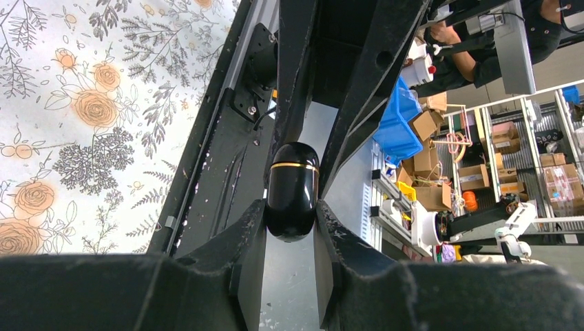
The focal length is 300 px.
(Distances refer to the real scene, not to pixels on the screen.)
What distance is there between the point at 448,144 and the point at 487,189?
698 mm

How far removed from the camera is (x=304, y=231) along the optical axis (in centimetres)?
12.6

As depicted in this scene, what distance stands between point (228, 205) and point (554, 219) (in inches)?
142.49

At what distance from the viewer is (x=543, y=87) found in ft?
11.264

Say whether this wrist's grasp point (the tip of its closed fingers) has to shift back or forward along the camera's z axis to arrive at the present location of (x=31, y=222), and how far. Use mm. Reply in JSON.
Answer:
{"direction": "forward", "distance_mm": 109}

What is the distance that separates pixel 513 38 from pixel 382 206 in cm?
58.7

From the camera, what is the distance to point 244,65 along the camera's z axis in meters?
0.495

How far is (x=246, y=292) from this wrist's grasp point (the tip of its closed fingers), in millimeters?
73

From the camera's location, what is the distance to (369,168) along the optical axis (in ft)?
2.730

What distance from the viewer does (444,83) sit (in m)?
1.560

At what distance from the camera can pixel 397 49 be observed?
0.444ft

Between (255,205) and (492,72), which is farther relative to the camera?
(492,72)

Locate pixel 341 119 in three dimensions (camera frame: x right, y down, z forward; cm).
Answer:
(2.4, -2.4, 14.8)

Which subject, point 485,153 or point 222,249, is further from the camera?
point 485,153

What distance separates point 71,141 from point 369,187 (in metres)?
0.678

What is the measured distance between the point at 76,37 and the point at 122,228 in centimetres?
20.9

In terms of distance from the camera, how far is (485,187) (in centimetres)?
339.4

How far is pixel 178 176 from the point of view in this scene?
0.380m

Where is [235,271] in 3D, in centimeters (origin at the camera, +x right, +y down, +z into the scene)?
(-1.3, 2.3, 6.6)

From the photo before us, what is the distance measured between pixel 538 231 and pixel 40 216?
13.054ft

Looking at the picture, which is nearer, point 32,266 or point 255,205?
point 32,266

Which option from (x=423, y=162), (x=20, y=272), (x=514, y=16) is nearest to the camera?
(x=20, y=272)

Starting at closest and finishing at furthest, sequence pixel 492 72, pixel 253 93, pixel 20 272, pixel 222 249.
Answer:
1. pixel 20 272
2. pixel 222 249
3. pixel 253 93
4. pixel 492 72

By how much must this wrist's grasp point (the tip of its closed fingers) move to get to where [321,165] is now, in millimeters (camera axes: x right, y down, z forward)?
(17, -21, 5)

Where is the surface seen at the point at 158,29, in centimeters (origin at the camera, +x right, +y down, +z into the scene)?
(-17.9, -18.4, 39.1)

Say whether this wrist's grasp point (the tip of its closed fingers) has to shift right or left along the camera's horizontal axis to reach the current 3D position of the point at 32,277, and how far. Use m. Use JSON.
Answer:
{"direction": "left", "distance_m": 0.027}

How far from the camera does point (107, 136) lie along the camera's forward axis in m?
0.320
